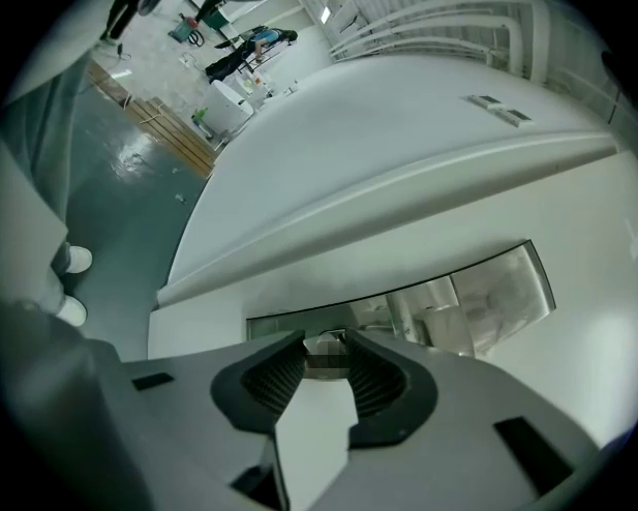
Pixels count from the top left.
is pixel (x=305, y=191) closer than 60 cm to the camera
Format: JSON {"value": true}
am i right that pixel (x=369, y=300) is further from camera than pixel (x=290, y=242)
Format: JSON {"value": false}
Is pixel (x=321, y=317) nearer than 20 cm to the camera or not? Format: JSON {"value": true}
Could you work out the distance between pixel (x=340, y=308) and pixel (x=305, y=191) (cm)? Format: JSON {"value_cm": 24.6}
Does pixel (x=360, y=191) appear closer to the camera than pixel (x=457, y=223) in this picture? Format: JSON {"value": false}
